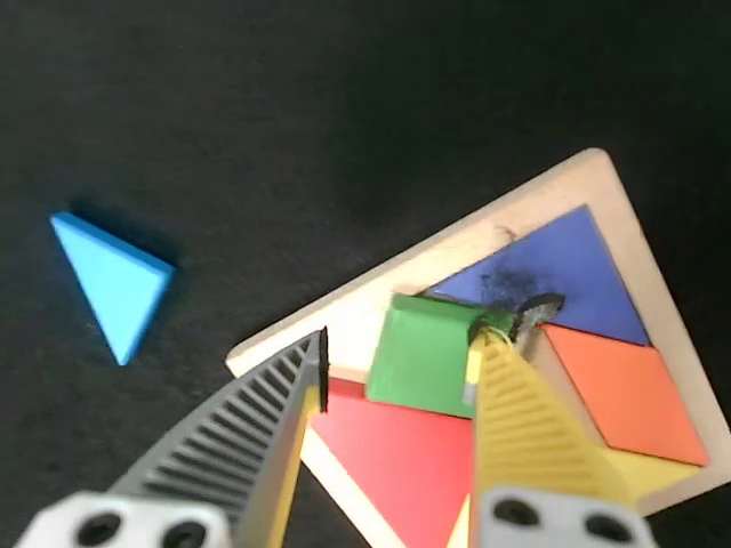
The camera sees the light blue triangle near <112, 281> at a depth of 14.1 centimetres.
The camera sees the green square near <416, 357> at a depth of 14.6 centimetres.
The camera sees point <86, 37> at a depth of 12.6 centimetres.
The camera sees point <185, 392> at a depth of 16.5 centimetres.
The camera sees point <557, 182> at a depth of 13.2 centimetres.
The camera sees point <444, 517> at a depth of 16.9 centimetres.
